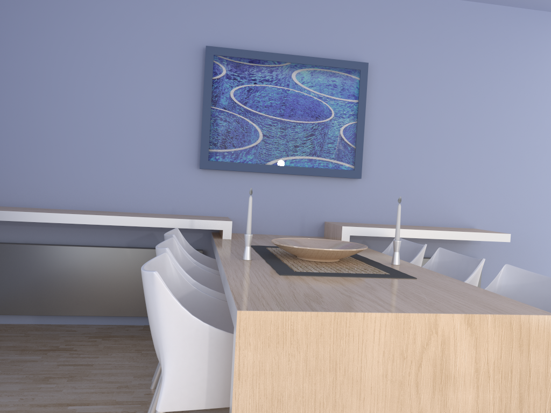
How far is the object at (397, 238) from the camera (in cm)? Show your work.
Edges: (399, 197), (396, 265)
Actual size ~ 34.6 cm
Size in pixels = sqrt((399 - 396)**2 + (265 - 197)**2) = 68 px
Focal length ~ 480 px
Depth = focal length * actual size / size in pixels = 480 * 34.6 / 68 = 244.2 cm
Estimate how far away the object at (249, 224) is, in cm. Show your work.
Edges: (251, 188), (246, 260)
Actual size ~ 34.4 cm
Size in pixels = sqrt((251 - 246)**2 + (260 - 188)**2) = 72 px
Depth = focal length * actual size / size in pixels = 480 * 34.4 / 72 = 229.3 cm
